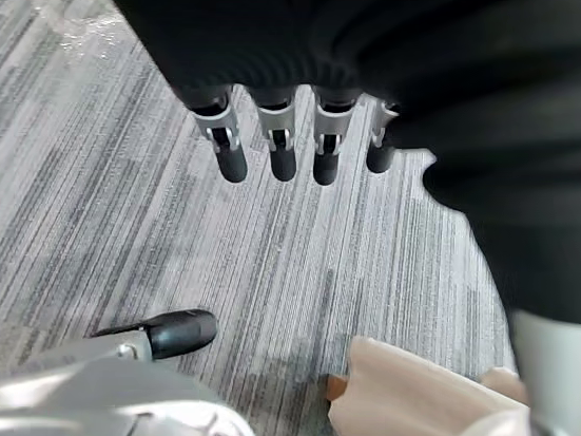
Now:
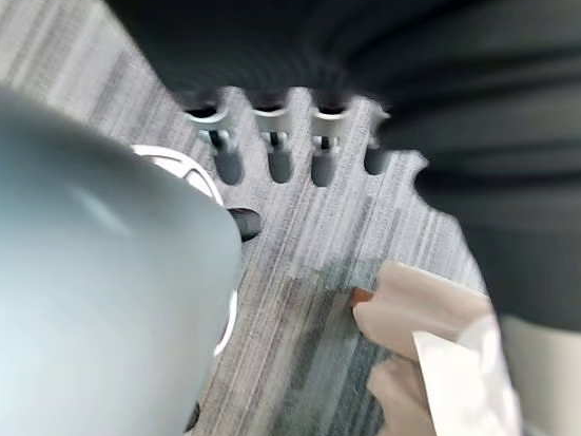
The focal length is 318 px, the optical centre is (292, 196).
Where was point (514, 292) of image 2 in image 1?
on the gripper
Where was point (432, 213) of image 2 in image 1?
[394, 279]
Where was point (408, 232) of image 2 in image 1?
[374, 303]
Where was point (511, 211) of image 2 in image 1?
on the gripper
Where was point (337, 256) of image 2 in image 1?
[305, 340]
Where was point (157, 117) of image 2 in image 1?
[93, 210]
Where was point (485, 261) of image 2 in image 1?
on the gripper
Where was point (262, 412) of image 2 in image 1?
out of view
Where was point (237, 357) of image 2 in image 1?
out of view
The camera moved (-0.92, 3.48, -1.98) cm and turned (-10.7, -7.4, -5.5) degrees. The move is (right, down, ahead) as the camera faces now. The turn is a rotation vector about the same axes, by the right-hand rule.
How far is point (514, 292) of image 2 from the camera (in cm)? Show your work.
Match in image 1: it moves with the camera, so can't triangulate
Depth ≈ 7.0 cm
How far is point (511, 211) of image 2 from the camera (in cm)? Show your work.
Match in image 1: it moves with the camera, so can't triangulate
Depth ≈ 5.8 cm
